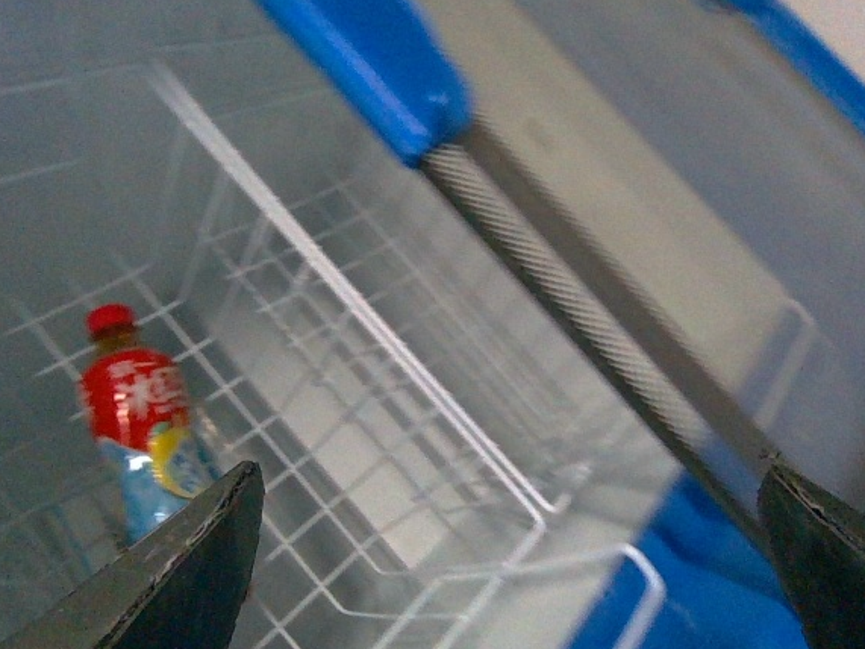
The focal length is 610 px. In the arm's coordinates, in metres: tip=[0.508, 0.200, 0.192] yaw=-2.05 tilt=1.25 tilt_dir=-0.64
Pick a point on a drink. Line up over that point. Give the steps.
Drink: at (138, 435)
Spot straight below the gripper: below the image
Gap right in the image ≈ -0.080 m
Gap up in the image ≈ 0.142 m
Image right, in the arm's axes = (cos(yaw), sin(yaw)) = (cos(-2.05), sin(-2.05)) = (-0.461, -0.887)
Image up, in the arm's axes = (-sin(yaw), cos(yaw)) = (0.887, -0.461)
Move = gap right × image right + gap up × image up = -0.080 × (-0.461, -0.887) + 0.142 × (0.887, -0.461) = (0.163, 0.005) m
New position = tip + move = (0.508, 0.200) + (0.163, 0.005) = (0.671, 0.205) m
Distance to move = √(0.163² + 0.005²) = 0.163 m
Already lined up (within 0.02 m)? 0.163 ≥ 0.02, so no
